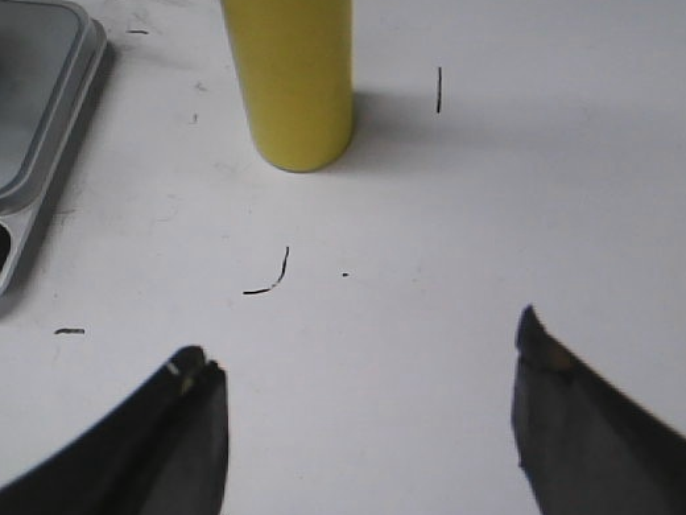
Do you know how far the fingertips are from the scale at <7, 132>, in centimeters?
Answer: Right now, the scale at <7, 132> is 31.9 centimeters from the gripper tips.
